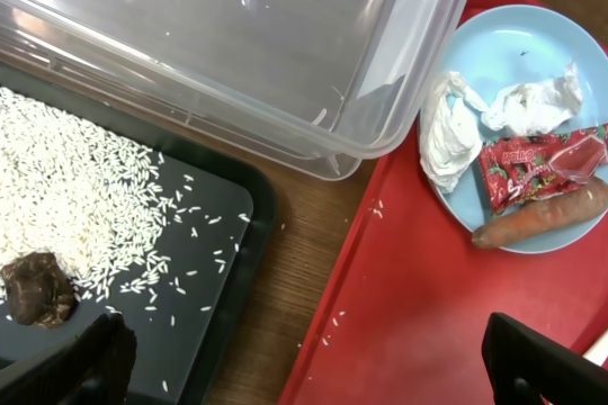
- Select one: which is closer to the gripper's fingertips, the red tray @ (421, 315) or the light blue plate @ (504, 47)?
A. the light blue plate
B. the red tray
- B
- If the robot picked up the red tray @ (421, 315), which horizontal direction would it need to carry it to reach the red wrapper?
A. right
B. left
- A
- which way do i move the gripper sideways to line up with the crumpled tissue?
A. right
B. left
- A
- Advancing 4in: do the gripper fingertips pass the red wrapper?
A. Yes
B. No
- B
